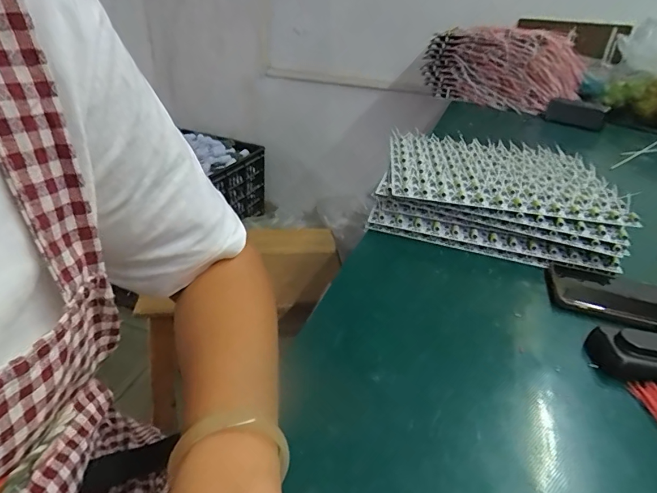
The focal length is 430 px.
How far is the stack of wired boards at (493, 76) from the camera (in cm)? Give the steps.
Opposite edges: (422, 62), (583, 73)
True span ≈ 43.7 cm
Apparent span = √((583 − 422)² + (73 − 62)²) = 161 px
Depth = focal length × true span / apparent span = 430 × 43.7 / 161 = 116.7 cm
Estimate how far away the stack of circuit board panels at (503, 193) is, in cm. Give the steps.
Opposite edges: (387, 170), (642, 226)
True span ≈ 37.9 cm
Apparent span = √((642 − 387)² + (226 − 170)²) = 261 px
Depth = focal length × true span / apparent span = 430 × 37.9 / 261 = 62.4 cm
